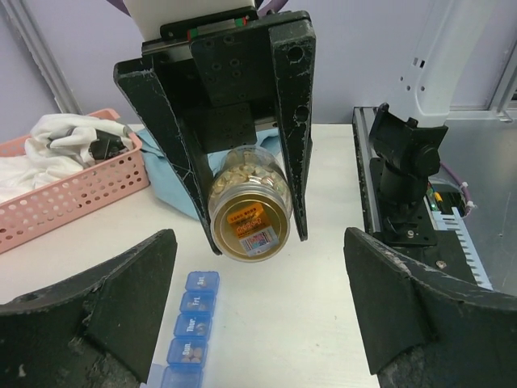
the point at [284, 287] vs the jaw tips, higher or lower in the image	lower
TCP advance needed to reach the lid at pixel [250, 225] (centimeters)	0.6
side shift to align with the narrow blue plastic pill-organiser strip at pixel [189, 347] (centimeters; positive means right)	-7.6
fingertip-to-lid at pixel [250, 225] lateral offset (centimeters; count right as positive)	-0.4
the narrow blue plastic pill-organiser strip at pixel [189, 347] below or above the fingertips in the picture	below
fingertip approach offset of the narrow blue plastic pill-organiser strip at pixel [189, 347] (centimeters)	0.6
